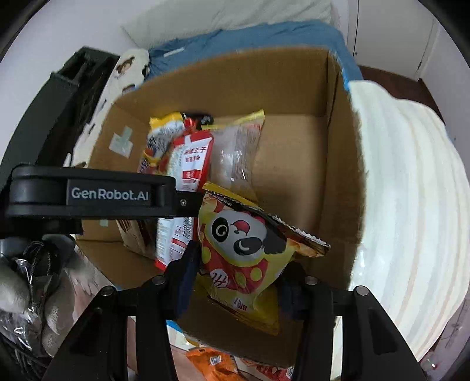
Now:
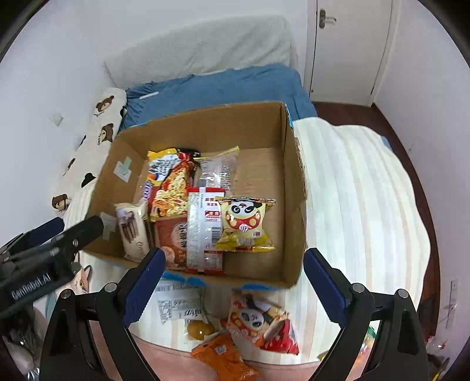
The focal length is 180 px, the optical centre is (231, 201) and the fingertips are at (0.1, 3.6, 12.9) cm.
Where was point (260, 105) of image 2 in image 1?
[300, 51]
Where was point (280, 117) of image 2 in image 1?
[326, 72]
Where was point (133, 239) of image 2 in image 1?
[128, 231]
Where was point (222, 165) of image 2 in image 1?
[236, 139]
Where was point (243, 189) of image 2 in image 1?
[266, 175]
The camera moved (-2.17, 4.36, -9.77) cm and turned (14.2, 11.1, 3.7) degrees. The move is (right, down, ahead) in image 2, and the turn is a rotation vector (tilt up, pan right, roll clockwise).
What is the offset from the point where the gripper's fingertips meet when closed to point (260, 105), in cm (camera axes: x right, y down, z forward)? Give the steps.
Same point in image 1: (300, 51)
Lens distortion: too large to triangulate
Estimated depth ≈ 25.5 cm
Right of the camera ≈ 4.7 cm
Down from the camera ≈ -15.4 cm
Offset = (right, down, depth) - fingertips = (4.7, -15.4, 25.5) - (0.1, 3.6, 12.9) = (4.6, -19.0, 12.6) cm
Would closing now pinch that exact spot? no
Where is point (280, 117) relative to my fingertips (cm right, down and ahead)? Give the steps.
Same point in image 1: (326, 72)
Lens distortion: too large to triangulate
Estimated depth ≈ 27.4 cm
Right of the camera ≈ 8.4 cm
Down from the camera ≈ -14.3 cm
Offset = (right, down, depth) - fingertips = (8.4, -14.3, 27.4) - (0.1, 3.6, 12.9) = (8.3, -17.9, 14.5) cm
Would closing now pinch that exact spot? no
